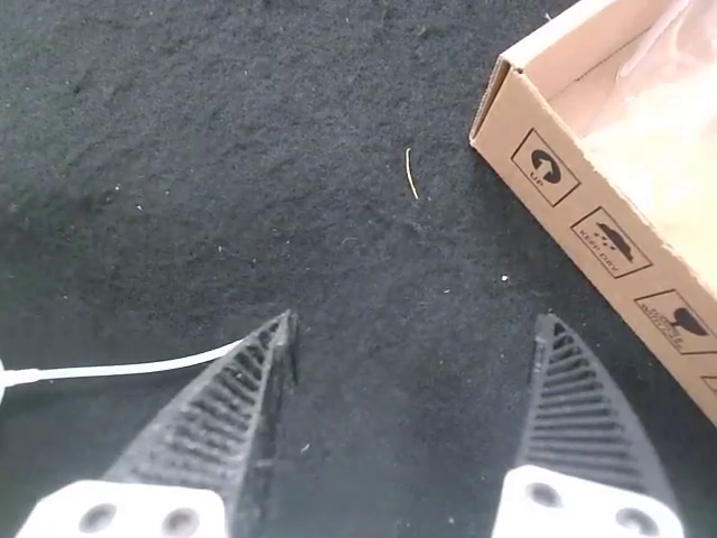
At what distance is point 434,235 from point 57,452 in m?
0.15

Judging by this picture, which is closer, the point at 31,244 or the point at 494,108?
the point at 494,108

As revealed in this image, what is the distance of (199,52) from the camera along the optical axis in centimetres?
21.4

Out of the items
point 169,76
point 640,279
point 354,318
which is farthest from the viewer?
point 169,76

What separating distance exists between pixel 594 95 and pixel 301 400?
161mm

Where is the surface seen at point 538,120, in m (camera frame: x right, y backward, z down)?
(0.056, -0.153, -0.043)

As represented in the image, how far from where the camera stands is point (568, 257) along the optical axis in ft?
0.62

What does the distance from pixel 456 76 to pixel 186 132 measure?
11.2 cm

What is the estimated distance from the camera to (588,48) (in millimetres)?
177

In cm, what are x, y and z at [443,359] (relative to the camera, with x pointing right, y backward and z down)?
(3.2, -18.0, 3.4)

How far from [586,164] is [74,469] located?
0.19 meters

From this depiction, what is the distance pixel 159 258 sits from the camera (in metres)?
0.19

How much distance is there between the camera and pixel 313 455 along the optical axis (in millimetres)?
173

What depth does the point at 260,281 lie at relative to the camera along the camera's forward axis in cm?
18.9

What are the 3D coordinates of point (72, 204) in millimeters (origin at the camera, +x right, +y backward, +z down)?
(-109, -198, -23)

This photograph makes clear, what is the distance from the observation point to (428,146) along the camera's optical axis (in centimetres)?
20.1

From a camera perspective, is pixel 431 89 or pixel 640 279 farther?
pixel 431 89

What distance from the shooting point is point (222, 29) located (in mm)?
217

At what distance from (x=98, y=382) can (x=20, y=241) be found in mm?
64

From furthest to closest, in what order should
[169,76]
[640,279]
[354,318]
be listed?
[169,76] → [354,318] → [640,279]

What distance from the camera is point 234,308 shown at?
0.19 metres

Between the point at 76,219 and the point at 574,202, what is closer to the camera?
the point at 574,202

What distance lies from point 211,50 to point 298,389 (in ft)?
0.47
